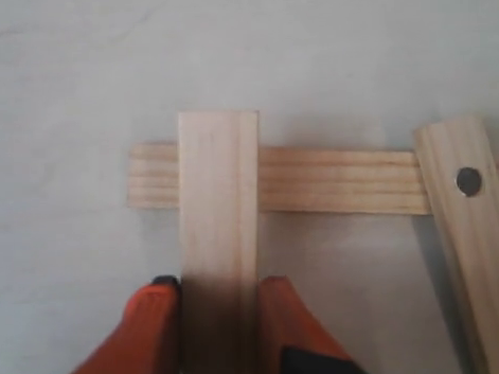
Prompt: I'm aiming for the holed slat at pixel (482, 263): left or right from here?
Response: Right.

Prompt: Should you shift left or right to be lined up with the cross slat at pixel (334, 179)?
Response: Right.

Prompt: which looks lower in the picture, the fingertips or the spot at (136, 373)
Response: The spot at (136, 373).

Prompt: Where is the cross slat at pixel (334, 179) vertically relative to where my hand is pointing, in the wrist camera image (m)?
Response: 0.021 m up.

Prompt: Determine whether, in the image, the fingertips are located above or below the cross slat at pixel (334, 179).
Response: Below.

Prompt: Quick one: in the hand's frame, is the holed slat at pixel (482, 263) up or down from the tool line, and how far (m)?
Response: 0.005 m up.

